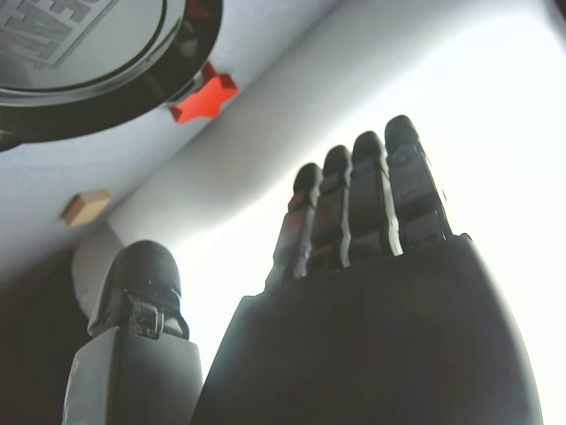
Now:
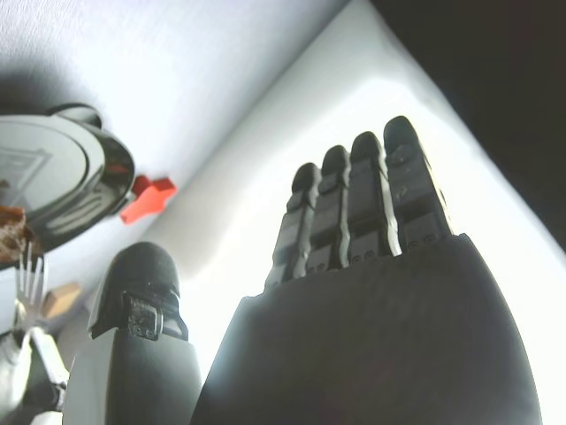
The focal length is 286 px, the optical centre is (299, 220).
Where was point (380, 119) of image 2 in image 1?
[477, 24]
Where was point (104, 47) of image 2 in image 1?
out of view
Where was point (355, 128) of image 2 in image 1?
[445, 33]
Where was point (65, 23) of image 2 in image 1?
out of view
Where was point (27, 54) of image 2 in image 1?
out of view
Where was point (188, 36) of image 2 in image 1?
out of view
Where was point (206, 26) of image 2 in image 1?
out of view
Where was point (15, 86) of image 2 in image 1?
out of view
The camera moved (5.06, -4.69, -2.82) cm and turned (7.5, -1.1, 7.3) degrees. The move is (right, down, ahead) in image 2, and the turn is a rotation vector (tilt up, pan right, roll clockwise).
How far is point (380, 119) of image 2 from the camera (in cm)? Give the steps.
Match in image 1: (477, 24)
Lens distortion: small
Without the rotation = (477, 24) rotated by (-7.5, 1.1, -7.3) degrees = (448, 54)
Parallax in x = 448 - 380 = 68 px
Pixels from centre = 448 - 299 = 149 px
Depth = (focal length * move right - pixels from centre * move ahead) / parallax = (286 * 5.06 - 149 * (-2.82)) / 68 = (1447.16 - (-420.18)) / 68 = 1867.34 / 68 = 27.5 cm
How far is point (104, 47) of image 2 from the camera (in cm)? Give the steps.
Match in image 1: out of view, so can't triangulate
Estimated depth ≈ 14.0 cm
